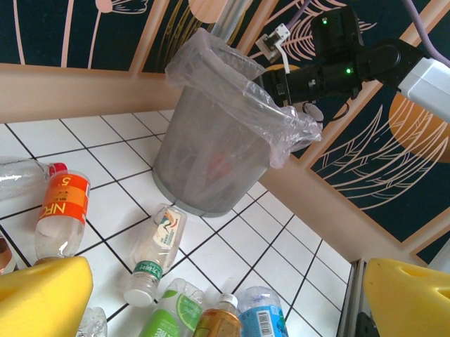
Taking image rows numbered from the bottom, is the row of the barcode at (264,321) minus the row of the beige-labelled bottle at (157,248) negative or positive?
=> Negative.
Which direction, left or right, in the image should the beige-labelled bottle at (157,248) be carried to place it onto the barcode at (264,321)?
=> Right.
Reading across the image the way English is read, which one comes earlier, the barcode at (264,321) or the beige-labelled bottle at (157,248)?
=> The beige-labelled bottle.
